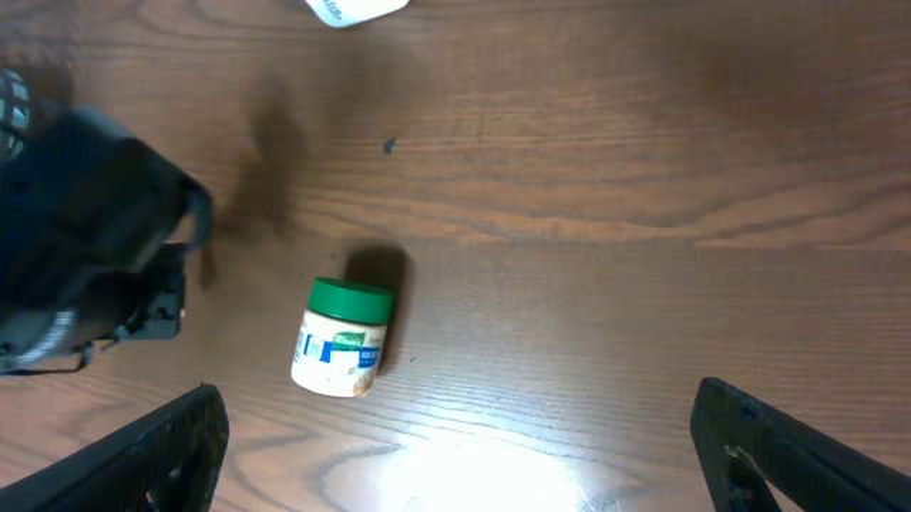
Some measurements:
A grasp on the green-lidded jar located at (349, 306) requires a jaw opening of about 6.2 cm.
